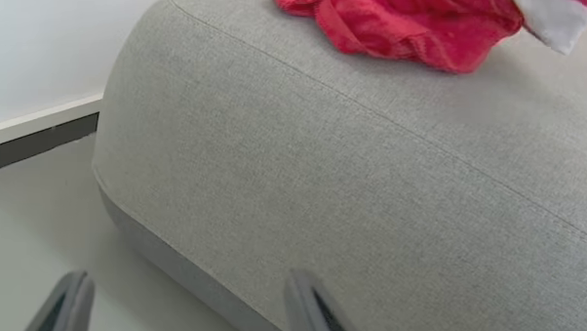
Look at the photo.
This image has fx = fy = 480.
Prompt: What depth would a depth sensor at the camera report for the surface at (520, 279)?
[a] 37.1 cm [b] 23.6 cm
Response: a

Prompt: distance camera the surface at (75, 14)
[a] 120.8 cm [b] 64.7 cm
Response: b

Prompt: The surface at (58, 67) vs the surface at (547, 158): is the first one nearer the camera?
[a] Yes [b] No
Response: b

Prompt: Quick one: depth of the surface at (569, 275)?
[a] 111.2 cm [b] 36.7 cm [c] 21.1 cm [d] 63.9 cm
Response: b

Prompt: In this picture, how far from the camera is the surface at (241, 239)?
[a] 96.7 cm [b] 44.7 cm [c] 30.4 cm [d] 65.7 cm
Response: b

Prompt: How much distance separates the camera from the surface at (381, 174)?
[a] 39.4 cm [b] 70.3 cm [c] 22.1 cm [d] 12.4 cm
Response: a

